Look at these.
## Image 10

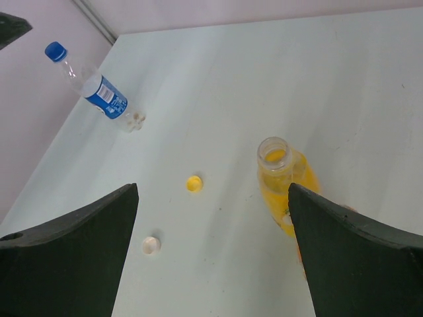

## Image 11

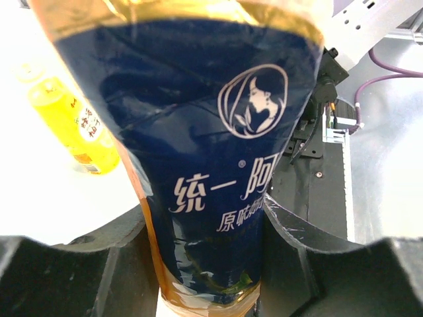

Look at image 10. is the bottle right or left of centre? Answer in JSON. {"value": "left"}
